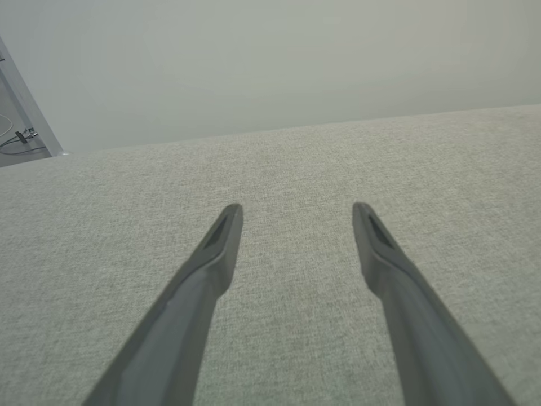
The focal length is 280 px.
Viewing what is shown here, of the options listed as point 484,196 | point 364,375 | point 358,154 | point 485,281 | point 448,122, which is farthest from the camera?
point 448,122

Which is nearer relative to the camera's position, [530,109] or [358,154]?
[358,154]

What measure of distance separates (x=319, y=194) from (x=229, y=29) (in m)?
0.377

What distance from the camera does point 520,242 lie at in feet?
0.501

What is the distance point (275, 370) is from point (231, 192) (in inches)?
5.06

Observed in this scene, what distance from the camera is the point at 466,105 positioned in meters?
0.543

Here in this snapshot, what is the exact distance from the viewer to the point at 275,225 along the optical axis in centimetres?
18.1

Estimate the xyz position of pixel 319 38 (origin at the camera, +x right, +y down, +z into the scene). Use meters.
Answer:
(0.084, -0.281, 0.449)

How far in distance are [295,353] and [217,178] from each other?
0.151 m

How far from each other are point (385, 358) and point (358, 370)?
1.3 centimetres

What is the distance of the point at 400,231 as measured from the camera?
16.7cm

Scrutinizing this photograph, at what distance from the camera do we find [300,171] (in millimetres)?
229

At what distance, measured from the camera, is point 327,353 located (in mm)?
120

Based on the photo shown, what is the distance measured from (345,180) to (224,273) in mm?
155

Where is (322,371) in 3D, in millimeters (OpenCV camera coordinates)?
(22, 71, 115)

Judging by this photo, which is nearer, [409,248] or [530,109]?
[409,248]

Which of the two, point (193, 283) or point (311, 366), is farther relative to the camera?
point (311, 366)

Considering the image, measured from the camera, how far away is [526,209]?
173 mm

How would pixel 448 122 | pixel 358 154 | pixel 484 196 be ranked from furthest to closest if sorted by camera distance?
pixel 448 122 → pixel 358 154 → pixel 484 196

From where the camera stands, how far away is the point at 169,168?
253 millimetres

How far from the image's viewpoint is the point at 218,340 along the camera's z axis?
12.9cm

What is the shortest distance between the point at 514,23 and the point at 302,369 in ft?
2.221

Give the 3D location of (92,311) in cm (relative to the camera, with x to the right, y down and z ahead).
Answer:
(-9.2, 5.6, 14.6)
